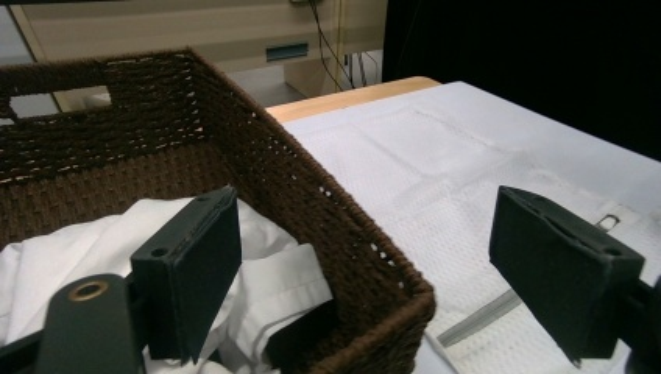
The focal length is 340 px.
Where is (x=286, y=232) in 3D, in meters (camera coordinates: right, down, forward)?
(-0.033, 0.036, 0.261)

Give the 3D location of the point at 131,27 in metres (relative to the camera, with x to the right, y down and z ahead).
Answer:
(-0.702, -0.566, 1.190)

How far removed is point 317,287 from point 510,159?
351 millimetres

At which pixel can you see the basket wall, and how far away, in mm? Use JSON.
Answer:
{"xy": [258, 131], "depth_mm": 264}

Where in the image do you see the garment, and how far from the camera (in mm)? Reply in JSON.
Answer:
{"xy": [100, 240], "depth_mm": 205}

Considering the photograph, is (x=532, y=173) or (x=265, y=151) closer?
(x=265, y=151)

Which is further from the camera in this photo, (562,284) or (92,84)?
(92,84)

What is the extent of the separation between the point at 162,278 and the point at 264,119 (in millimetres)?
193

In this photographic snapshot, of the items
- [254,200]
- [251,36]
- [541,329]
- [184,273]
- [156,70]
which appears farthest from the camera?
[251,36]

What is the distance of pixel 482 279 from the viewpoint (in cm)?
28.5

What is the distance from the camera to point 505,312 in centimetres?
26.1

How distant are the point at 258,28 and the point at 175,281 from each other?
1.55 meters

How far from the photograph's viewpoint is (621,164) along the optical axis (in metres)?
0.45

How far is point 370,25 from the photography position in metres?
1.67

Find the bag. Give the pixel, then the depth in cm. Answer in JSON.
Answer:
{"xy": [437, 178], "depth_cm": 40.0}

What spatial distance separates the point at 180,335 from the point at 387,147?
409 millimetres

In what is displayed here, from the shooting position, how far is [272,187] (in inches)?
10.62

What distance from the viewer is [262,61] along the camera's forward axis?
1519mm

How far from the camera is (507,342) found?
24.3 centimetres

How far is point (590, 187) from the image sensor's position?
0.40 m
